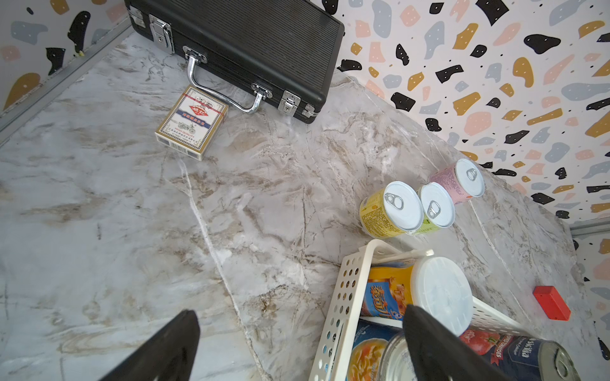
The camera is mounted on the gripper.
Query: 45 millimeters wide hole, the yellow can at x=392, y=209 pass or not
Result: No
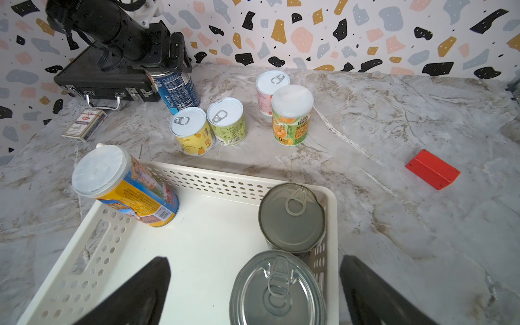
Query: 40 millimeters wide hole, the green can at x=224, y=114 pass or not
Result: No
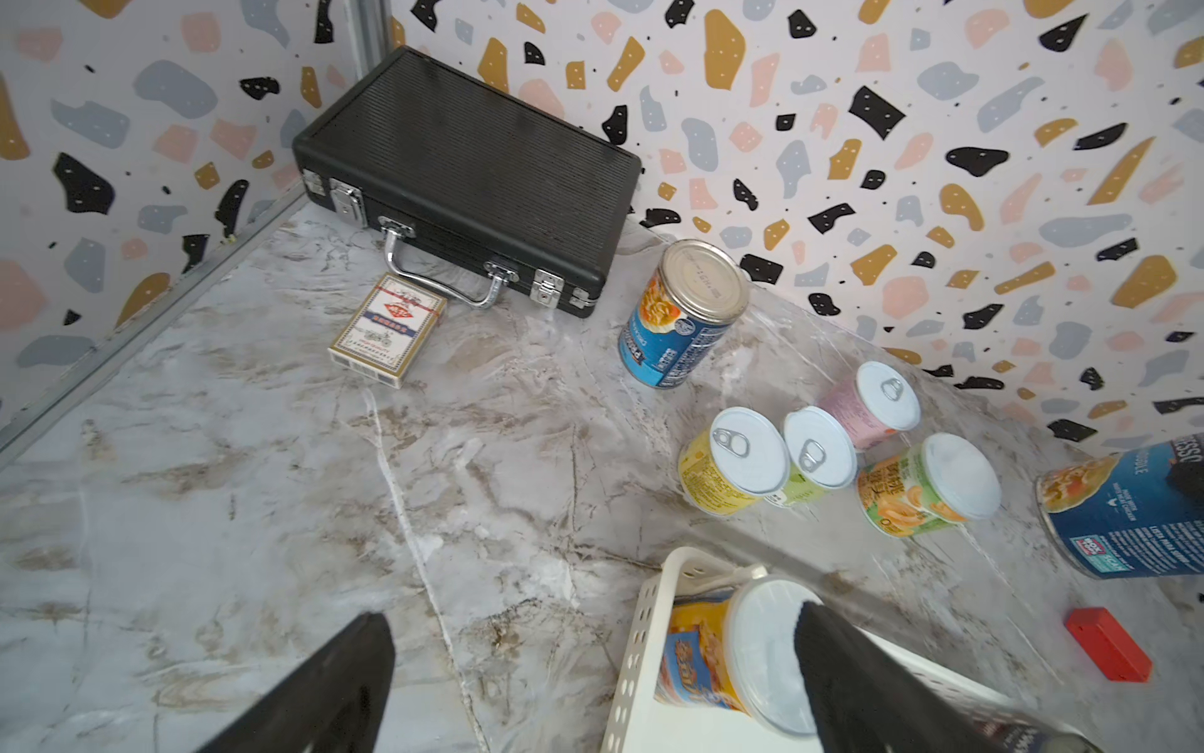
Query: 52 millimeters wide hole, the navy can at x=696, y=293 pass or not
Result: No
